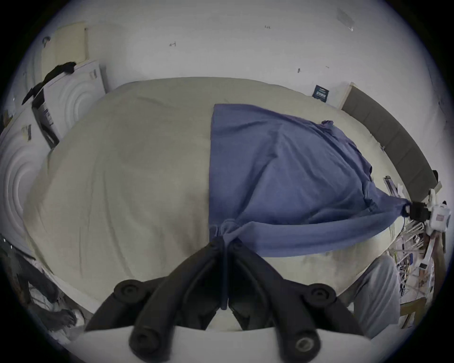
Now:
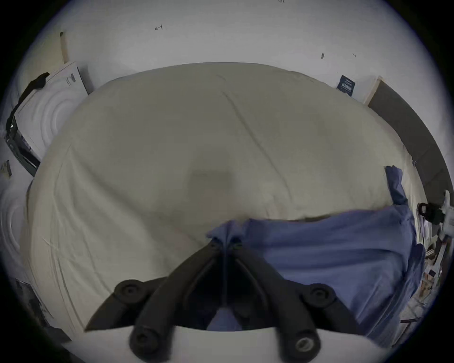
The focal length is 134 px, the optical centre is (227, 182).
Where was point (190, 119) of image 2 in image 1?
[208, 109]
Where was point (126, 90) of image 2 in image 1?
[153, 91]
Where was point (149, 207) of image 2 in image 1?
[194, 134]
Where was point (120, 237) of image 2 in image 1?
[178, 144]
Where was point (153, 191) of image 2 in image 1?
[196, 130]
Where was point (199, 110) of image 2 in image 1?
[211, 106]
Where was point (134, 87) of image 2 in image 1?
[159, 90]
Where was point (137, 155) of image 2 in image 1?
[183, 120]
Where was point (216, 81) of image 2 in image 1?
[218, 92]
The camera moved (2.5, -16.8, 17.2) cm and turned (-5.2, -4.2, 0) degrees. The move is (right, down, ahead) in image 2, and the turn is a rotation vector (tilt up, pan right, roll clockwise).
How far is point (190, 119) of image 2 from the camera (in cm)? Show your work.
Same point in image 1: (208, 109)
Lens distortion: too large to triangulate
Estimated depth ~ 19.7 cm
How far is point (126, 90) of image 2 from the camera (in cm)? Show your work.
Same point in image 1: (153, 91)
Lens distortion: too large to triangulate
Estimated depth ~ 31.4 cm
